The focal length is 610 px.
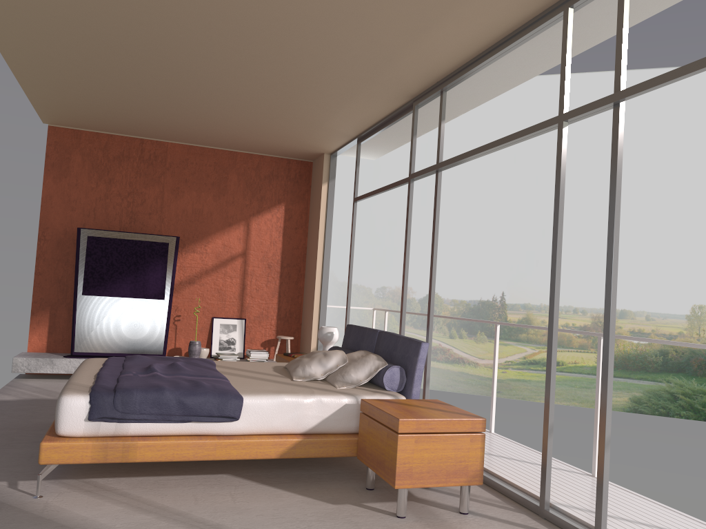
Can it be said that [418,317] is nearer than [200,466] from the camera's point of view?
No

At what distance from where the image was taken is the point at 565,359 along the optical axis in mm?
22980

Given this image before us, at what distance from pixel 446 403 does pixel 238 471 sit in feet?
4.83

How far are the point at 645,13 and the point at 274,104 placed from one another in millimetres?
3613

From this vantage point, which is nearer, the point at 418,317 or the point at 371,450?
the point at 371,450

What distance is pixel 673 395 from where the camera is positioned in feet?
71.0

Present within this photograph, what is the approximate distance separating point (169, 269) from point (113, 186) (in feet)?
4.47

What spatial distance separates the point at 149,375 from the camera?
4.14 meters

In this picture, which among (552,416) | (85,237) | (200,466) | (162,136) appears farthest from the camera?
(162,136)

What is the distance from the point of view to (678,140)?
22.2 meters

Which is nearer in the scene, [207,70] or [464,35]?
[464,35]

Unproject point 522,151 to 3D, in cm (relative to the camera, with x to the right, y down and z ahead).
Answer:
(667, -444, 2408)

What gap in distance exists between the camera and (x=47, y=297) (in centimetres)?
770

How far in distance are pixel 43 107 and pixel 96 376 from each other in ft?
13.7

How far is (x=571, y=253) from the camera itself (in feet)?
76.0

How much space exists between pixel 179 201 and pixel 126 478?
5.04 meters

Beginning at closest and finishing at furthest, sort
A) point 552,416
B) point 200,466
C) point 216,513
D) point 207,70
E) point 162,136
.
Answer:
point 216,513 < point 552,416 < point 200,466 < point 207,70 < point 162,136

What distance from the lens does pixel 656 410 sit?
2182 centimetres

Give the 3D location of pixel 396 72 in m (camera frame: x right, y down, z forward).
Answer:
(0.37, -1.64, 5.21)

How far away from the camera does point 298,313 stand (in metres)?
8.77

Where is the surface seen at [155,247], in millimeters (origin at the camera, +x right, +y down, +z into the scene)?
(-2509, -215, 7766)

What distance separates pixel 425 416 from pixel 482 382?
838 inches

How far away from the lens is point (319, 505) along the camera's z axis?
3.58m
